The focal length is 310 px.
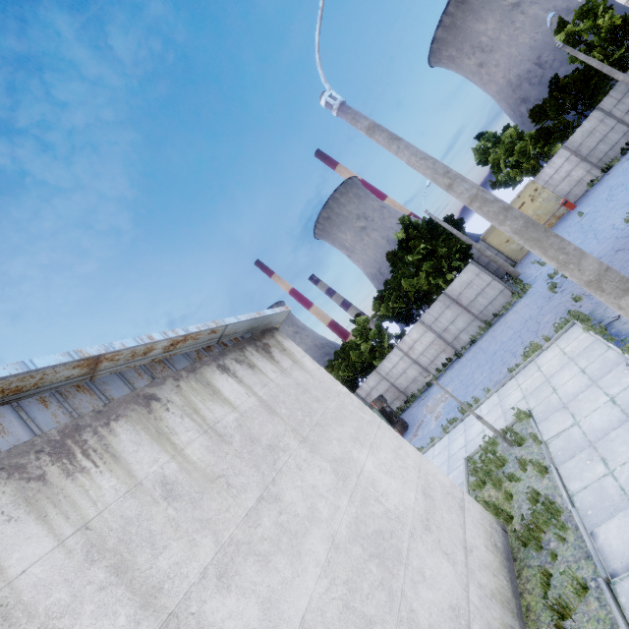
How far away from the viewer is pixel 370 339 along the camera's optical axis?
93.1ft

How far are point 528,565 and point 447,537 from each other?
6.25 ft

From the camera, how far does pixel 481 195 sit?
4973 millimetres

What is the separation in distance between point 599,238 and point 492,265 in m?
12.8

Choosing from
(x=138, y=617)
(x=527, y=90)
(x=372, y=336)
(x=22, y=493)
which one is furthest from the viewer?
(x=527, y=90)

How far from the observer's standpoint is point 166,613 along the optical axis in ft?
11.2

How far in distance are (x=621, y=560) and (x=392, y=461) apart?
4.03 meters

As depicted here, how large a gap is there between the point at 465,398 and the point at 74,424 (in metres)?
16.4

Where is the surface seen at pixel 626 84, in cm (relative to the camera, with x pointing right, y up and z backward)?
(2228, 1645, -2245)

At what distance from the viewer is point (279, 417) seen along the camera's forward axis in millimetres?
6621

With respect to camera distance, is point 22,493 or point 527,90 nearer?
point 22,493

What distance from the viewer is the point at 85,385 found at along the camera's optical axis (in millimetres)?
4887

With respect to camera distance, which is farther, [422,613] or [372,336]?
[372,336]

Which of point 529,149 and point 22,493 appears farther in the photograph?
point 529,149

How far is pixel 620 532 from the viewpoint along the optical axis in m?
5.60

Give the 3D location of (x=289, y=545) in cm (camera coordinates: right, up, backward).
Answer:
(-37, -345, -469)

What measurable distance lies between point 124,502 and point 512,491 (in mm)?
9440

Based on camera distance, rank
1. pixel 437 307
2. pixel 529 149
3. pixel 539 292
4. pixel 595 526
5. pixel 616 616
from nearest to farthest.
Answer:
pixel 616 616
pixel 595 526
pixel 539 292
pixel 437 307
pixel 529 149

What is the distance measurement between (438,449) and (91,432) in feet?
46.6

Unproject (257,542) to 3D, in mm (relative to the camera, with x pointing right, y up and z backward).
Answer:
(-821, -3247, -4488)

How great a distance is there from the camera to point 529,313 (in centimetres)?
1705

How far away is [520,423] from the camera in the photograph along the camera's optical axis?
1056 cm

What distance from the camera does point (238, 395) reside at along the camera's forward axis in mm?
6461
